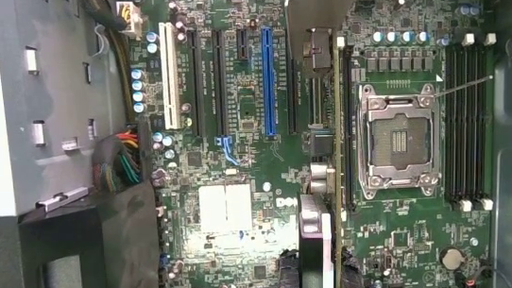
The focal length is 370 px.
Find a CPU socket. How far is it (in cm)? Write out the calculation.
Location: (398, 126)
Edge pixels: (397, 96), (399, 187)
Span in pixels = √((399 - 397)² + (187 - 96)²) = 91 px
Actual span ≈ 8.2 cm
Depth = focal length · actual span / span in pixels = 370 · 8.2 / 91 = 33.3 cm
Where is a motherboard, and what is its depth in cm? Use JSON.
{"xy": [242, 127], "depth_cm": 32.4}
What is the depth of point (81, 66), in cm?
24.7
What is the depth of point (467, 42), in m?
0.32
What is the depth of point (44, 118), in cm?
20.3
